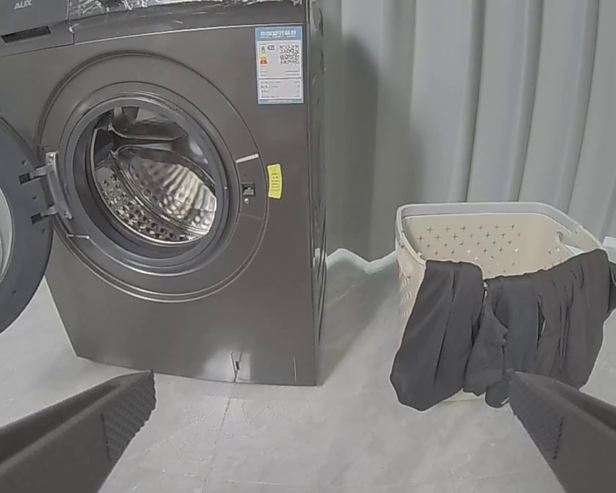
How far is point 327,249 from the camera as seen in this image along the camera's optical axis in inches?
49.60

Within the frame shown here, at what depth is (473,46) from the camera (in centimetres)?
91.6

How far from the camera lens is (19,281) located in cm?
62.1

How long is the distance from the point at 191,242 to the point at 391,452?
0.548 meters

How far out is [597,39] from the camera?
0.904 meters

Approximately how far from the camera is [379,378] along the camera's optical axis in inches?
33.64

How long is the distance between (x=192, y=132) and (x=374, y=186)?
26.61 inches

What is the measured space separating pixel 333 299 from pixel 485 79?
2.641 ft

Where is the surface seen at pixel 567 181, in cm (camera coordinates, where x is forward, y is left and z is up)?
(108.8, -84.9, 19.1)

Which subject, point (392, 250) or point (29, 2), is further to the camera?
point (392, 250)

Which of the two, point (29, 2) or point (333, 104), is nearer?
point (29, 2)

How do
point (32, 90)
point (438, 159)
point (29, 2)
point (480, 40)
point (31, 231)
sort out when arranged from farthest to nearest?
1. point (438, 159)
2. point (480, 40)
3. point (31, 231)
4. point (32, 90)
5. point (29, 2)

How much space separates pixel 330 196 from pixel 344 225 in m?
0.139

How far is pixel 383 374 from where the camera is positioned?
0.865 m

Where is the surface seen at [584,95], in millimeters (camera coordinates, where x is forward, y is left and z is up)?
(961, -868, 447)

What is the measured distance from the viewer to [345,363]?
0.899m

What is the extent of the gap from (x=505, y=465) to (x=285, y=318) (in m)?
0.502

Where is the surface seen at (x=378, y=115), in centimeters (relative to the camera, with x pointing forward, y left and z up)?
(102.1, -19.9, 36.7)

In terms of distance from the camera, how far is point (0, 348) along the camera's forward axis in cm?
90.1

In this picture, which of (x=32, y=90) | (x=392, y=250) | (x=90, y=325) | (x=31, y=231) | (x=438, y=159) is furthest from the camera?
(x=392, y=250)

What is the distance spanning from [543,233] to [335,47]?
0.740 metres

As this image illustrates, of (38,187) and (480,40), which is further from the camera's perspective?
(480,40)

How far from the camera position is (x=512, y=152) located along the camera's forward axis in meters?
1.045
